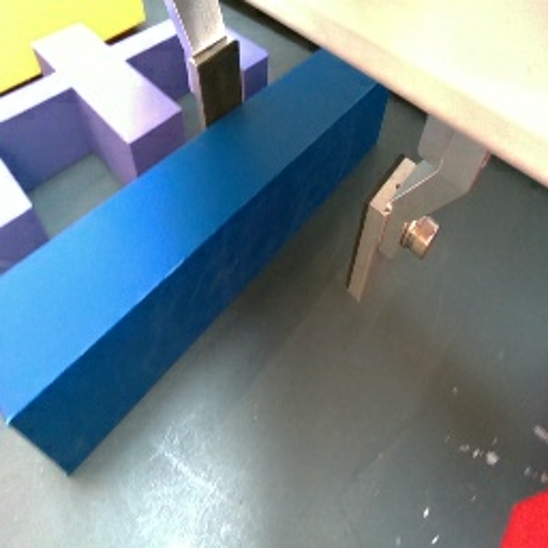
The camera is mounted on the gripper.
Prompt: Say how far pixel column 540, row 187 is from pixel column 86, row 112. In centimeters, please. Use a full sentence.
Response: distance from pixel column 540, row 187 to pixel column 86, row 112 is roughly 25cm

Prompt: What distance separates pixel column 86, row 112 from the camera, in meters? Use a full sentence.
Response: Pixel column 86, row 112 is at a depth of 0.17m.

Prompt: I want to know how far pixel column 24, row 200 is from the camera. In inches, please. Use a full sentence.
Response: The z-distance from the camera to pixel column 24, row 200 is 5in.

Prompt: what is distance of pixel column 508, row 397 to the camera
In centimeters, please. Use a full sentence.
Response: From where the picture was taken, pixel column 508, row 397 is about 13cm away.

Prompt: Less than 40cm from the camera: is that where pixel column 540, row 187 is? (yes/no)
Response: yes

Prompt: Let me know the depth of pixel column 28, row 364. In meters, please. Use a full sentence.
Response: The estimated depth of pixel column 28, row 364 from the camera is 0.09m.

